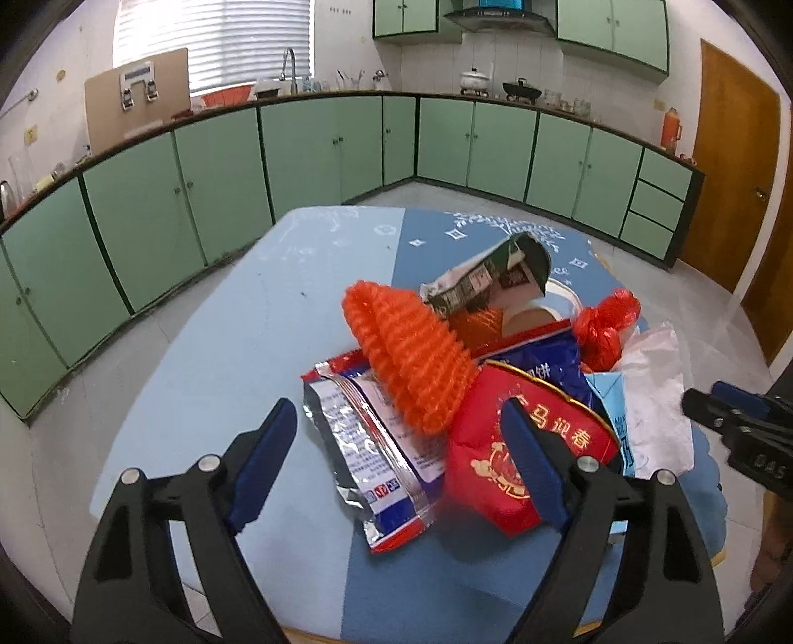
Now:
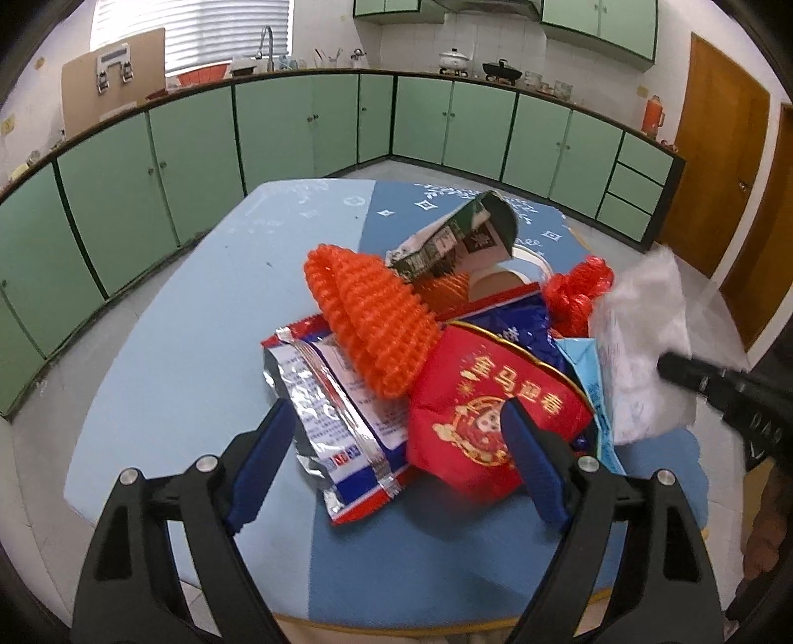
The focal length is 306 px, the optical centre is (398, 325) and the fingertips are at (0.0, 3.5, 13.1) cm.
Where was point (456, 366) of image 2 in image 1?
[493, 404]
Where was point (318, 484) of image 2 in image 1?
[358, 515]
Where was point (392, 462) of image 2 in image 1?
[429, 494]
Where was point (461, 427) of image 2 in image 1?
[497, 462]
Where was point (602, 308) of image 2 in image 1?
[629, 343]
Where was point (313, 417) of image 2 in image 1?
[354, 452]
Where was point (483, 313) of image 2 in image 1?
[517, 348]
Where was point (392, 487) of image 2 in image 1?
[428, 517]
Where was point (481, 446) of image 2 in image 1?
[514, 480]
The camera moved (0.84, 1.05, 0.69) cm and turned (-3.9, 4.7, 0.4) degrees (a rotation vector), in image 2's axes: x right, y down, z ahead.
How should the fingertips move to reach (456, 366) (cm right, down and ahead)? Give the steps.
Same point in image 1: (493, 404)
Lens distortion: too large to triangulate
Estimated depth ≈ 15.6 cm
Right of the camera = (x - centre x) · depth / focal length = (456 - 398) · 15.6 / 306 = 3.0 cm
Down from the camera = (y - centre y) · depth / focal length = (366 - 325) · 15.6 / 306 = 2.1 cm
From the fingertips = (right, down, depth) - fingertips = (3.0, 2.1, 15.6) - (0.0, 3.5, 13.1) = (3.0, -1.4, 2.5) cm
Between the fingers? no
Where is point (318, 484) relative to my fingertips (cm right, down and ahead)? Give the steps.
Same point in image 1: (358, 515)
Lens distortion: too large to triangulate
Estimated depth ≈ 13.9 cm
Right of the camera ≈ -4.2 cm
Down from the camera ≈ 8.3 cm
From the fingertips = (right, down, depth) - fingertips = (-4.2, 8.3, 13.9) - (0.0, 3.5, 13.1) = (-4.2, 4.8, 0.8) cm
Between the fingers? no
